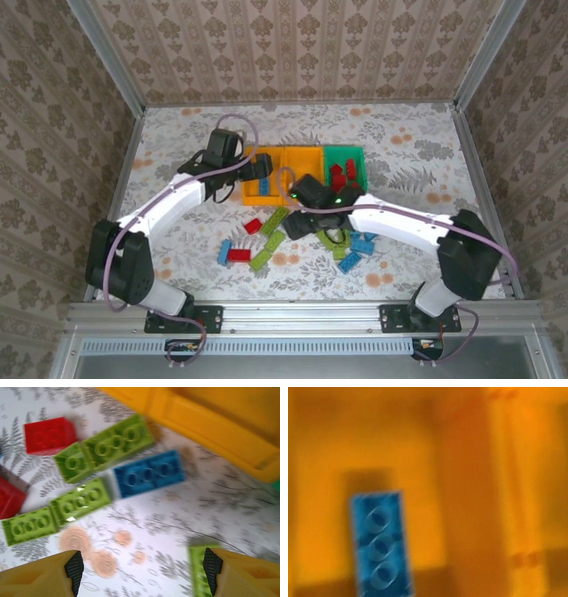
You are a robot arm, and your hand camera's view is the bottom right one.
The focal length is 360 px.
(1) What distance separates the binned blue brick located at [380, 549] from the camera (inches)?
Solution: Roughly 8.6 in.
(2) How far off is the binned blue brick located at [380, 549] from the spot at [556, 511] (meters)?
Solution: Roughly 0.150 m.
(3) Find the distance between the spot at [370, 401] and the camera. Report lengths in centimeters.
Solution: Roughly 24.4 cm.
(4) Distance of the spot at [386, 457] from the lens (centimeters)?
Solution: Roughly 24.5 cm.
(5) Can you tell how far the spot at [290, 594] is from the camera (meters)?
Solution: Roughly 0.149 m.
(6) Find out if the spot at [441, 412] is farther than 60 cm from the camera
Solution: No.
